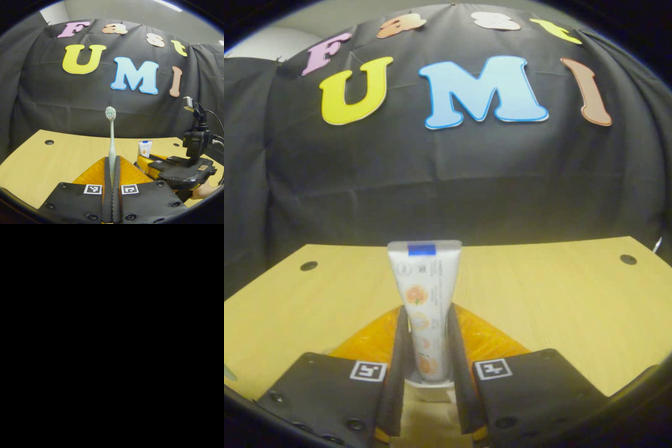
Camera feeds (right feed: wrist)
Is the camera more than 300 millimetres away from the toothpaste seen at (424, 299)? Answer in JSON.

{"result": false}

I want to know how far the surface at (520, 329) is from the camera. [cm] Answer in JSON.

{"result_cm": 23.0}

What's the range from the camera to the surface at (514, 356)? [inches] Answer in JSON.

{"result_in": 2.7}

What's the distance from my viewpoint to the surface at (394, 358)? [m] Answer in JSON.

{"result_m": 0.074}

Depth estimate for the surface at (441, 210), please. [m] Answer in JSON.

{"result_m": 0.584}

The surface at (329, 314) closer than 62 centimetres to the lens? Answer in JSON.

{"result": true}

